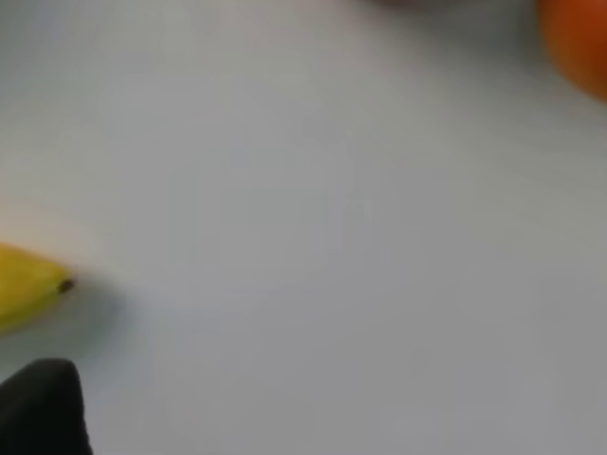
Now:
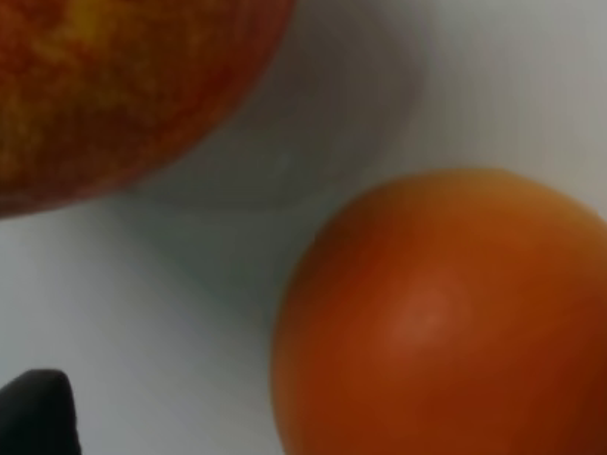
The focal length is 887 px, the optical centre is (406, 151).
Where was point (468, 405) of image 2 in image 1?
out of view
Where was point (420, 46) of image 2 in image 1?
out of view
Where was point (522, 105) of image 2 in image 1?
out of view
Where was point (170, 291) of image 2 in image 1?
[467, 69]
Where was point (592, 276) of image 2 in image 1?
out of view
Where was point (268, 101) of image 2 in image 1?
out of view
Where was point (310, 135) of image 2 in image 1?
out of view
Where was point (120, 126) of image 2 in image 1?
out of view
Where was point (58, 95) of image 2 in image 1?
out of view
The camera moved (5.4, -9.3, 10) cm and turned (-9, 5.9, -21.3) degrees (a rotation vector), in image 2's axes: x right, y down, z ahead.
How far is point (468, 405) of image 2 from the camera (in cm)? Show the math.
Match in image 1: out of view, so can't triangulate
Depth ≈ 12.3 cm
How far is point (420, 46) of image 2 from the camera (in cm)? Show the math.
Match in image 1: out of view, so can't triangulate
Depth ≈ 16.4 cm
